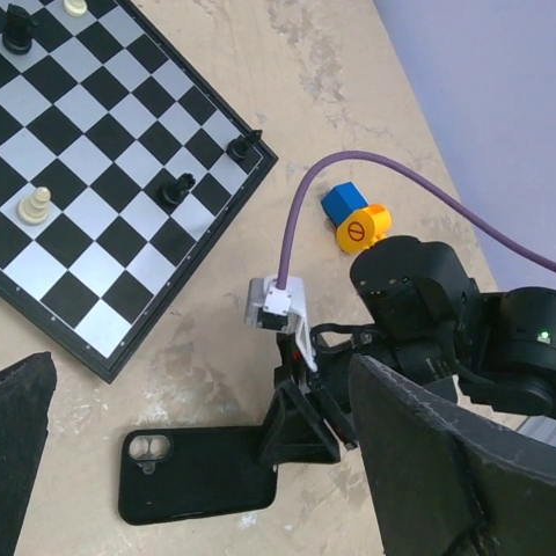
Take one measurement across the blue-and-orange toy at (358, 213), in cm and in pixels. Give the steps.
True size ≈ 5.8 cm
Endpoints: (333, 224), (379, 205)
Size in pixels = √((379 - 333)² + (224 - 205)²) = 50 px
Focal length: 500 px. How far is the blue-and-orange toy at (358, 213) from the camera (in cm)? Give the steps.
Distance from the camera = focal length · true size / size in pixels = 500 · 5.8 / 50 = 58.0 cm
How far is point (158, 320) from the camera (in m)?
0.462
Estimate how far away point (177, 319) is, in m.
0.474
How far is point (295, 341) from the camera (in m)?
0.394
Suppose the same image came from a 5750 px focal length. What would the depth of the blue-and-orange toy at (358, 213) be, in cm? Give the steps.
Distance from the camera = focal length · true size / size in pixels = 5750 · 5.8 / 50 = 667.0 cm
